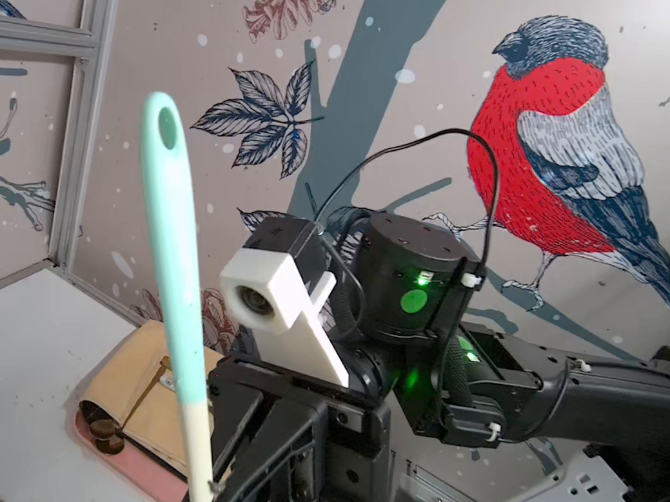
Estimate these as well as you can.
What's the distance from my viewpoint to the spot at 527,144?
0.659 m
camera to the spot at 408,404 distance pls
0.313 m
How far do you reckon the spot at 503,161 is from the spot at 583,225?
0.127 m
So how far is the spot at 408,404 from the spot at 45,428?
0.499 m
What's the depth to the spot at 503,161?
0.670 m
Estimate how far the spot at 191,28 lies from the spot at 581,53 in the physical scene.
0.524 m
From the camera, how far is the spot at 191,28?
0.678 m
